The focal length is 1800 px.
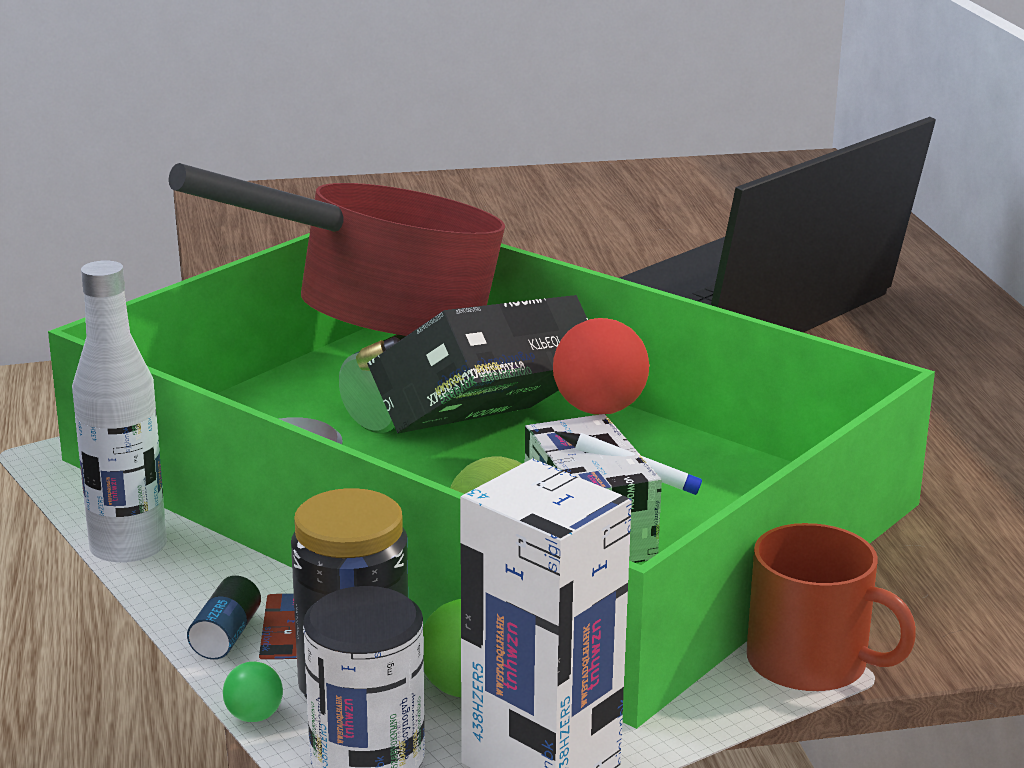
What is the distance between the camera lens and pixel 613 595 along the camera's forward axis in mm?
1090

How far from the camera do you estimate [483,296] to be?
5.188 ft

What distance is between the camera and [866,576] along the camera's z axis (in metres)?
1.211

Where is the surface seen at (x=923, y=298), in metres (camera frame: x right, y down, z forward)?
(0.431, -0.090, 1.884)

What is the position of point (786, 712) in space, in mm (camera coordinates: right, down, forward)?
(185, 222, 1213)

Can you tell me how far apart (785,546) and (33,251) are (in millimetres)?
2805

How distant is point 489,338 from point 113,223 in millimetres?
2498

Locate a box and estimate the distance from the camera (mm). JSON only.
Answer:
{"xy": [543, 620], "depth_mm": 1061}

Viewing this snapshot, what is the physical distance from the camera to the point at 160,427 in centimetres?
142.7

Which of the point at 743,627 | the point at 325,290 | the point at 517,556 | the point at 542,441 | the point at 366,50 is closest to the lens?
the point at 517,556

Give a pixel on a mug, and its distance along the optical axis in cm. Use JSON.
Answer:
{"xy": [818, 616], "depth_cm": 121.0}

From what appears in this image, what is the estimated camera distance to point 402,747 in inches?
44.32

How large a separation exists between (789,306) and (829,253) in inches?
2.63

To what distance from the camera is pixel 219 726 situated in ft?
8.858

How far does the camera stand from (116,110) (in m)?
3.706

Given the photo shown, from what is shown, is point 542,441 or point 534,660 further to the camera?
point 542,441

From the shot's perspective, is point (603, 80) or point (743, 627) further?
point (603, 80)

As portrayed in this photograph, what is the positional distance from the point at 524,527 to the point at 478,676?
12.6 cm

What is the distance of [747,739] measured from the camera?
3.894 ft
